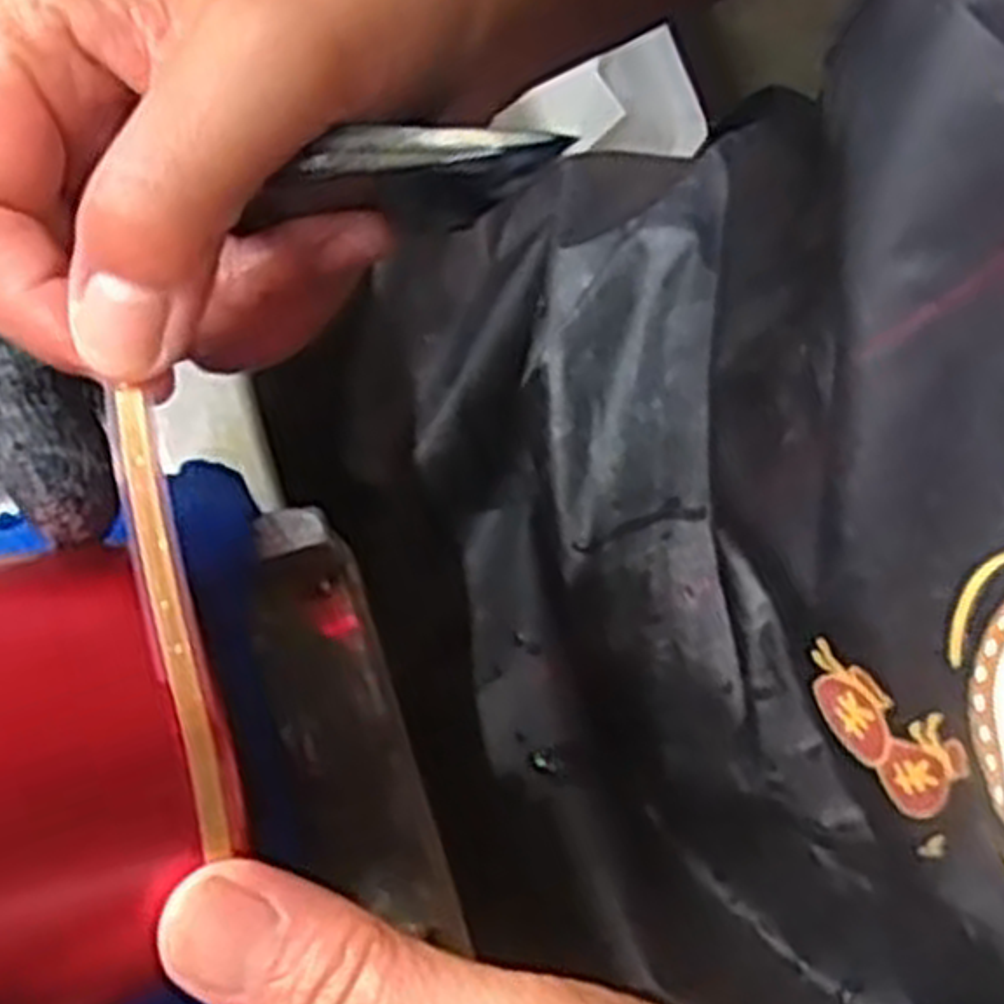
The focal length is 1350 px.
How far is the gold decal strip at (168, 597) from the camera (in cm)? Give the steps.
Edge pixels: (117, 389), (229, 857)
Actual size ≈ 7.3 cm
Size in pixels = √((229 - 117)² + (857 - 389)²) = 481 px
Distance from the camera = focal length × actual size / size in pixels = 1350 × 7.3 / 481 = 20.5 cm
